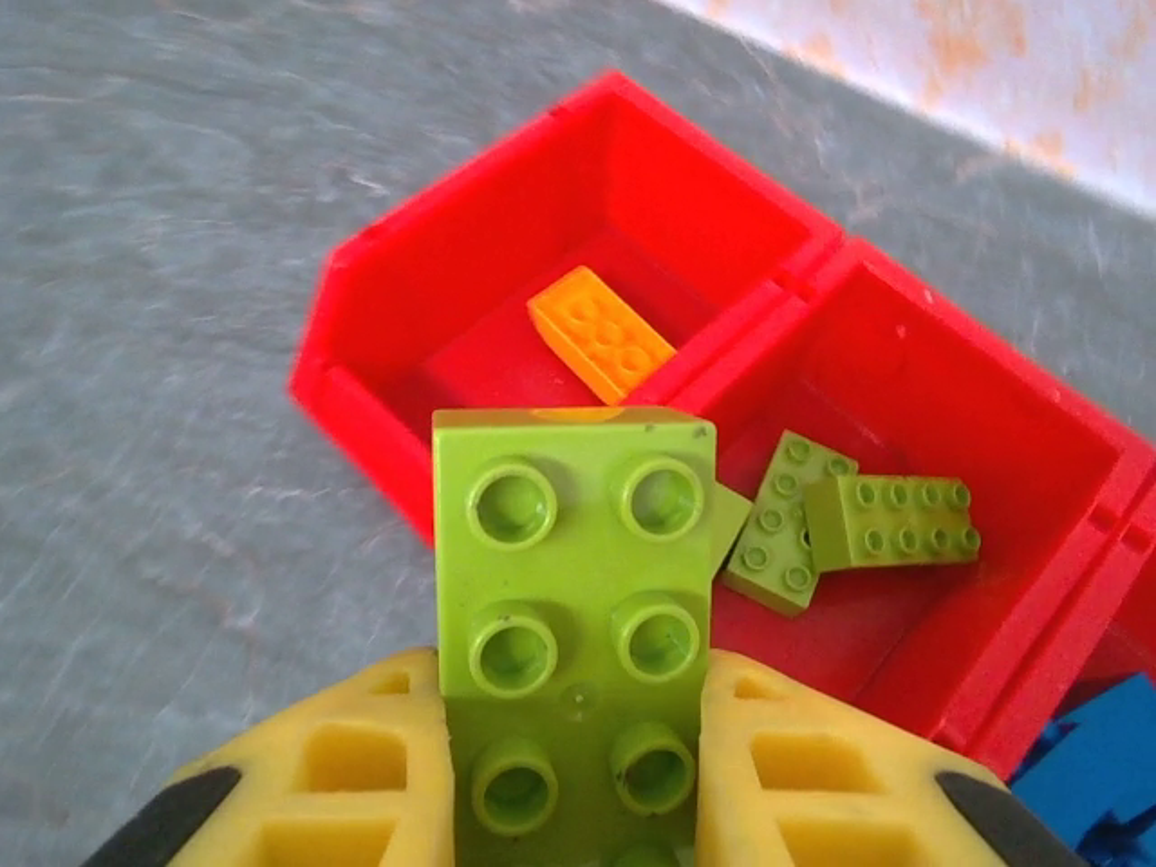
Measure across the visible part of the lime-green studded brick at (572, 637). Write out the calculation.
Physical span: about 3.0 cm
Endpoints: (439, 637), (708, 637)
Apparent span = 708 - 439 = 269 px
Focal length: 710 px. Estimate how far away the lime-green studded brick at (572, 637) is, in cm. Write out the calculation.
Depth = focal length * physical span / apparent span = 710 * 3.0 / 269 = 7.9 cm
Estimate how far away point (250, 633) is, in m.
0.264
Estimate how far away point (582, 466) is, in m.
0.078
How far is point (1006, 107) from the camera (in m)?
0.387
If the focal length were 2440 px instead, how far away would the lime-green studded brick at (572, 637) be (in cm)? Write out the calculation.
Depth = focal length * physical span / apparent span = 2440 * 3.0 / 269 = 27.2 cm
